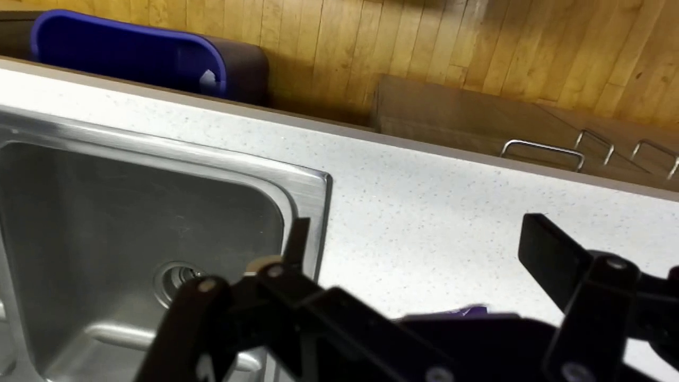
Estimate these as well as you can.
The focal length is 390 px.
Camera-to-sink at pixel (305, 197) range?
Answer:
Measured from the camera, the sink at pixel (305, 197) is 16.8 in away.
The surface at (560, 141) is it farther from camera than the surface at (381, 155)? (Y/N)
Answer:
Y
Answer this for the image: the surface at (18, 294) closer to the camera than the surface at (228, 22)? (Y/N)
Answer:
Y
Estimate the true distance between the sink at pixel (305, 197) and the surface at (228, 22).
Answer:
Taking depth into account, the sink at pixel (305, 197) and the surface at (228, 22) are 37.2 in apart.
